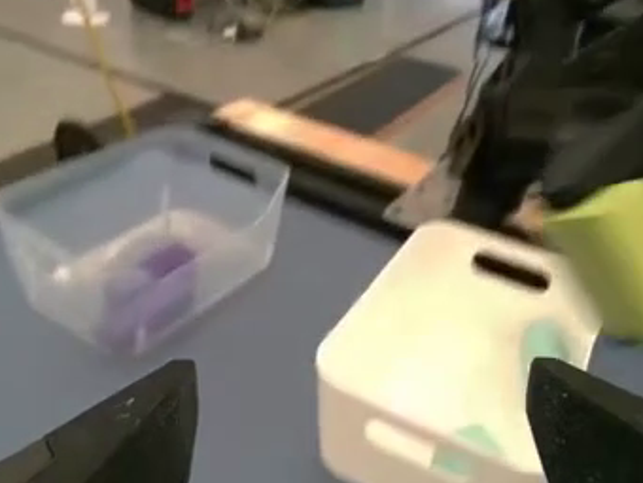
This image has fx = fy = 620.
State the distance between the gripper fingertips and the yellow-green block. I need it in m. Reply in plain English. About 0.067 meters.
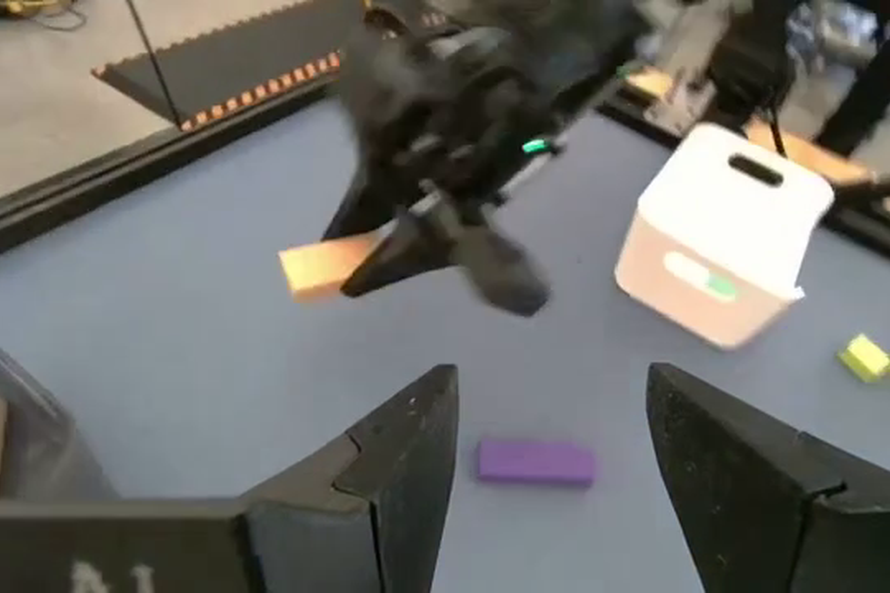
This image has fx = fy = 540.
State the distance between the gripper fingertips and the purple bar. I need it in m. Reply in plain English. About 0.239 meters.
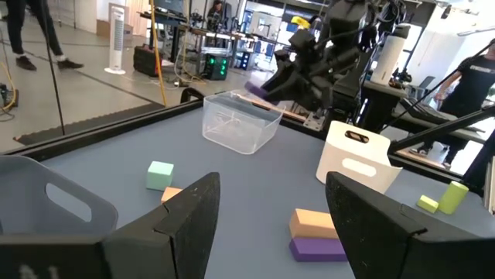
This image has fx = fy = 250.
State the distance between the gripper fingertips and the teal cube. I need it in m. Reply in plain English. About 0.271 meters.
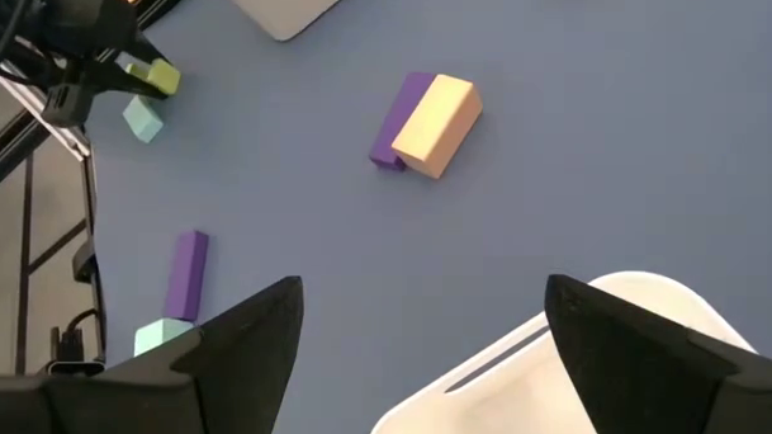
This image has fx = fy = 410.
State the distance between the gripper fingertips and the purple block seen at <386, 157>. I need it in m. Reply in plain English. About 0.188 meters.
